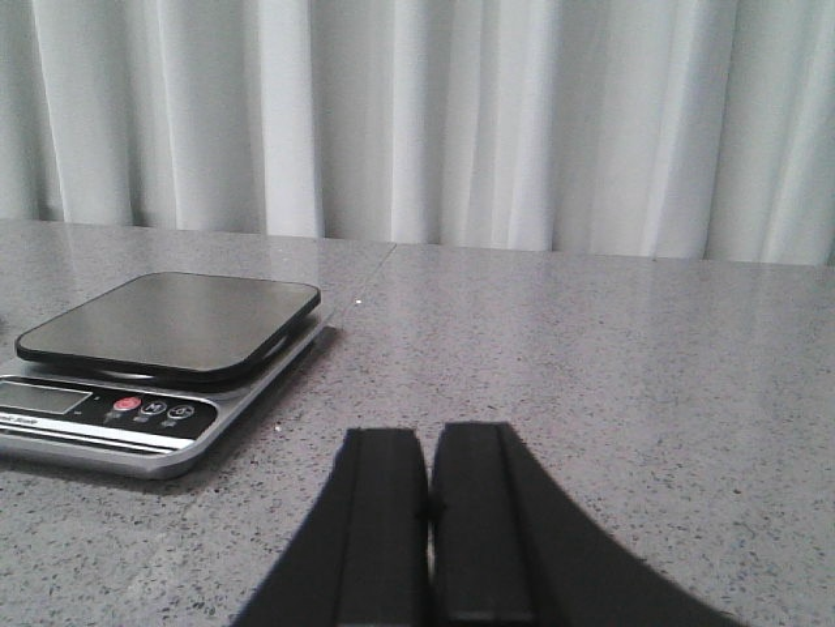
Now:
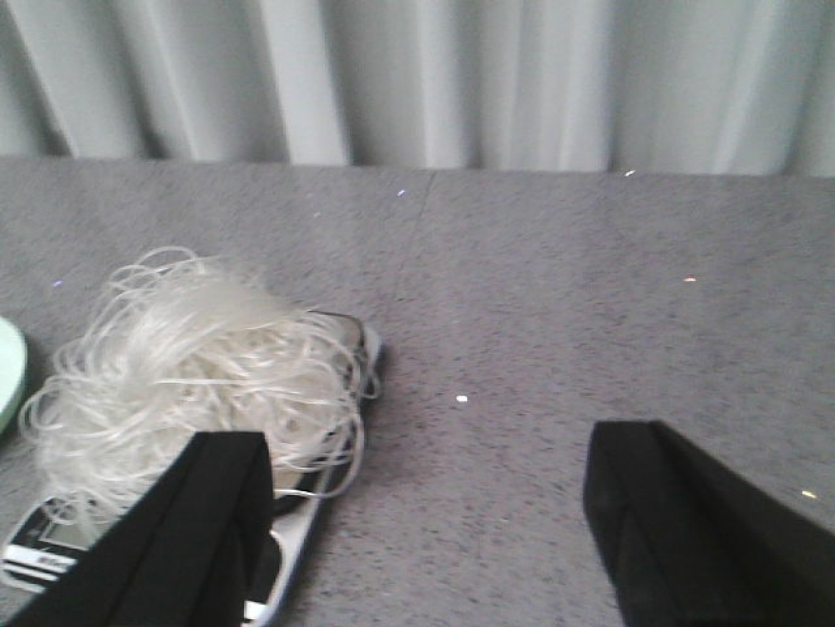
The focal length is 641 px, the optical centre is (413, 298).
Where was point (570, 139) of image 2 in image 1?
[517, 222]
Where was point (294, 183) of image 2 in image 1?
[267, 244]
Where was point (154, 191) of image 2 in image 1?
[136, 241]
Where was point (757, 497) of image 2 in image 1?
on the gripper
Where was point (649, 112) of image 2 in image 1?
[583, 206]
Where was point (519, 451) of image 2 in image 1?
[458, 388]
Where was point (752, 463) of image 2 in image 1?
[675, 401]
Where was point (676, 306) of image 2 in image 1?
[607, 318]
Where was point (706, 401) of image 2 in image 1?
[633, 368]
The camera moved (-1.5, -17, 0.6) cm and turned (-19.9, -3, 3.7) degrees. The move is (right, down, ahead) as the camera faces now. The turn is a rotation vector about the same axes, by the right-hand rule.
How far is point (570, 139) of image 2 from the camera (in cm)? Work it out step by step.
Match in image 1: (517, 222)
Lens distortion: small
With the camera's turn undone = (517, 222) rotated by (19.9, 3, -3.7) degrees = (552, -35)
Disparity in y = -35 - 139 = -174 px
Pixels from centre = -35 - 298 = -333 px
Depth = (focal length × move down - pixels from centre × move ahead) / disparity = (641 × (-17) - (-333) × 0.6) / (-174) = (-10897 - (-199.8)) / (-174) = -10697.2 / (-174) = 61.5 cm
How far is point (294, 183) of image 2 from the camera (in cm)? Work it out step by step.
Match in image 1: (267, 244)
Lens distortion: small
With the camera's turn undone = (267, 244) rotated by (19.9, 3, -3.7) degrees = (279, 15)
Disparity in y = 15 - 183 = -168 px
Pixels from centre = 15 - 298 = -283 px
Depth = (focal length × move down - pixels from centre × move ahead) / disparity = (641 × (-17) - (-283) × 0.6) / (-168) = (-10897 - (-169.8)) / (-168) = -10727.2 / (-168) = 63.9 cm
